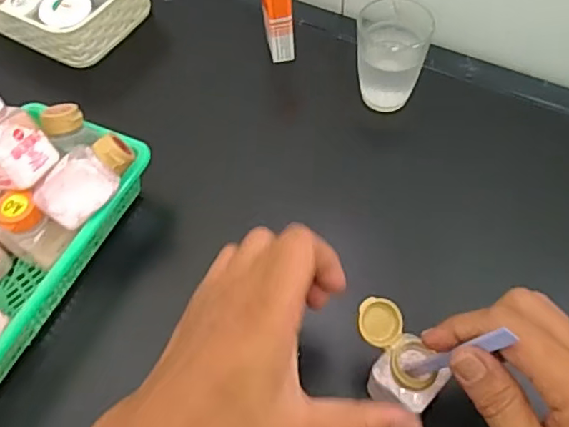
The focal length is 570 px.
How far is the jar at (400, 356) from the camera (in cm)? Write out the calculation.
Edge pixels: (358, 306), (435, 398)
True size ≈ 7.7 cm
Apparent size = √((435 - 358)² + (398 - 306)²) = 120 px
Depth = focal length × true size / apparent size = 570 × 7.7 / 120 = 36.6 cm
